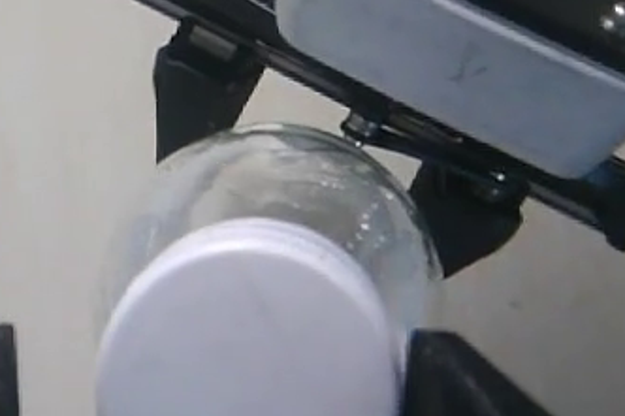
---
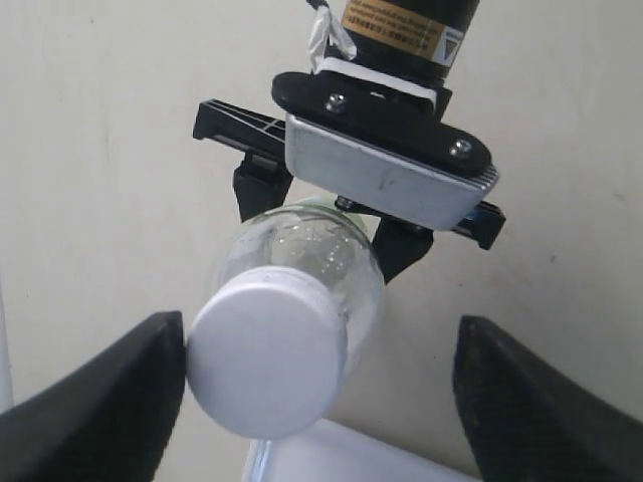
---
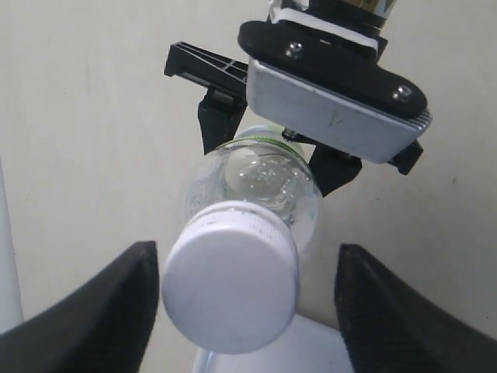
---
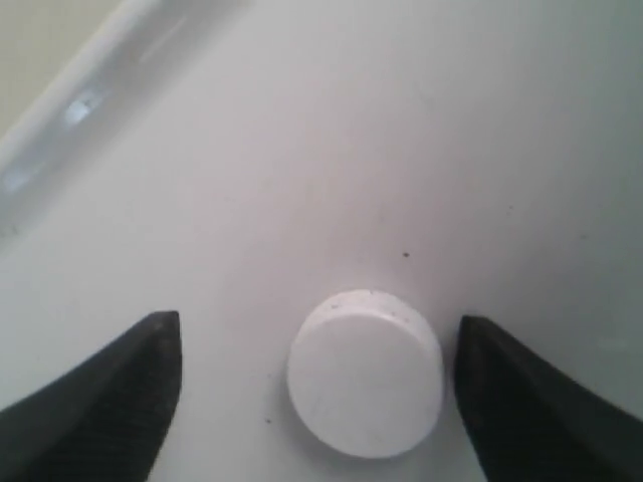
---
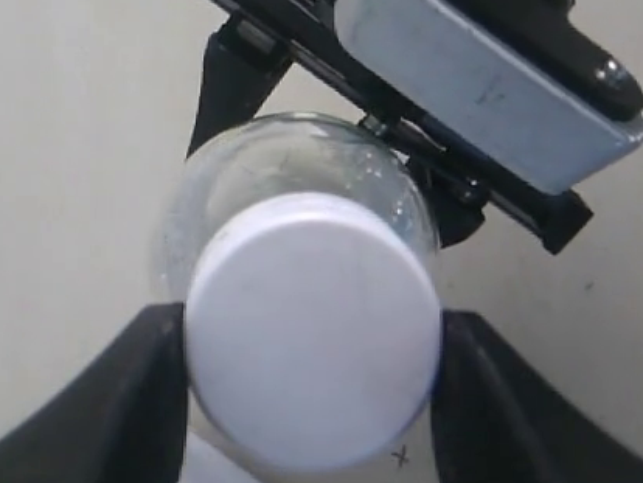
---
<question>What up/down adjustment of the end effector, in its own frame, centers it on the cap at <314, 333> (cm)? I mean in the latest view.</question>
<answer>up 1.0 centimetres</answer>
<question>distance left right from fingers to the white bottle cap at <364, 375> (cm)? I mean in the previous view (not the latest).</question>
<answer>right 1.0 centimetres</answer>
